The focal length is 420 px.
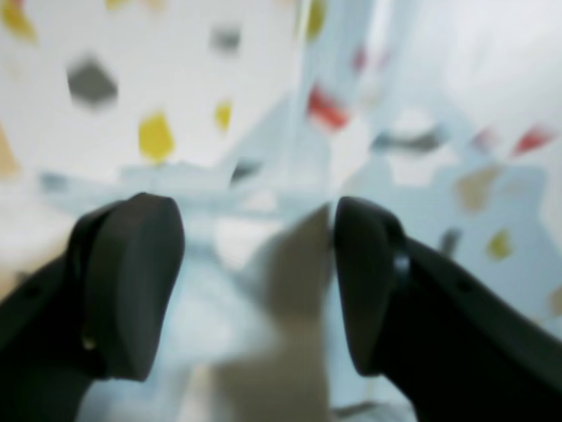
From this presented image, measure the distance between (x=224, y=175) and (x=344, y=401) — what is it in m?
0.082

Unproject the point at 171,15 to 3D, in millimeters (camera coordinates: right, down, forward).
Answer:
(-31, -55, 119)

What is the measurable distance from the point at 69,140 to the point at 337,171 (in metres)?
0.079

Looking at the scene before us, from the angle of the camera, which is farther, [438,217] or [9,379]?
[438,217]

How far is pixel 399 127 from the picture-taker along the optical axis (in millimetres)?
126

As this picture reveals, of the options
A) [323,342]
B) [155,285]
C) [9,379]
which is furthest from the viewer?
[323,342]

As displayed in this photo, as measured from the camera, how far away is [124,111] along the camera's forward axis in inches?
4.70

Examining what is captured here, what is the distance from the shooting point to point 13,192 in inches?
4.65

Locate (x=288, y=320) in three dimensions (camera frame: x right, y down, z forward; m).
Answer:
(0.002, 0.034, 0.129)

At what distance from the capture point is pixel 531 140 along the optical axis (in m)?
0.130

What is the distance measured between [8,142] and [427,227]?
0.127 meters

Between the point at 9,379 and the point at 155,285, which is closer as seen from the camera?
the point at 9,379

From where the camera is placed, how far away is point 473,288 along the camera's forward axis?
7.6 cm

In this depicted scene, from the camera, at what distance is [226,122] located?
0.122m

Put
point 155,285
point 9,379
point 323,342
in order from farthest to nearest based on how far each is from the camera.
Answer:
point 323,342 → point 155,285 → point 9,379

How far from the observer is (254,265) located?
0.127m

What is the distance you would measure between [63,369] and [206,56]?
89 mm

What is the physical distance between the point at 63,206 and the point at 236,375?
7.4 cm

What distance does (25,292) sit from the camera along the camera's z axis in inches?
2.88

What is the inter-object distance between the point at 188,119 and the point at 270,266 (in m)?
0.050

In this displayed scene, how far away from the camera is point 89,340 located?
0.260ft

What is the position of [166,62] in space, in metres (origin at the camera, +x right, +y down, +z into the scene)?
(-0.033, -0.042, 0.119)
